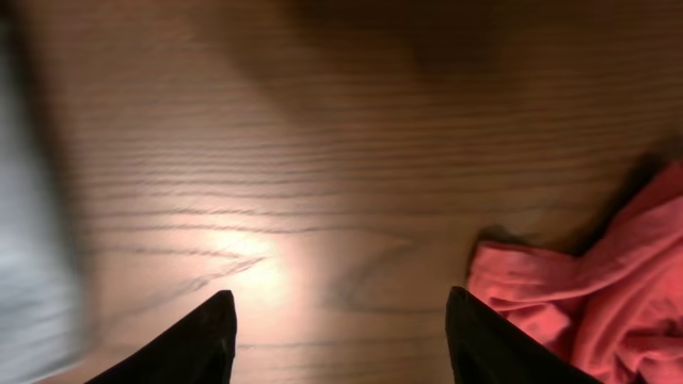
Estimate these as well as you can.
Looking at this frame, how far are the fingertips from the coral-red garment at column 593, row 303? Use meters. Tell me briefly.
The gap is 0.196m.
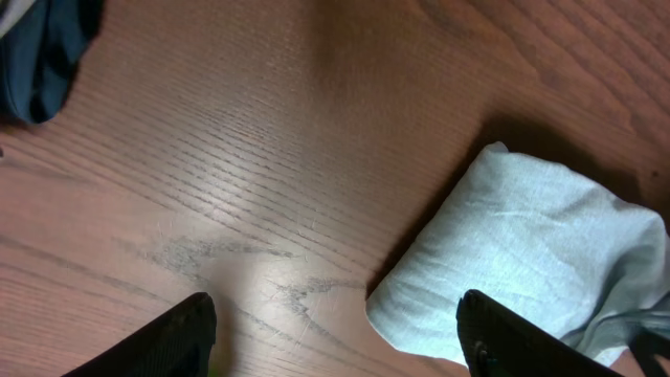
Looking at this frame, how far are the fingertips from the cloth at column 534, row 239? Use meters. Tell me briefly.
The gap is 0.172m.
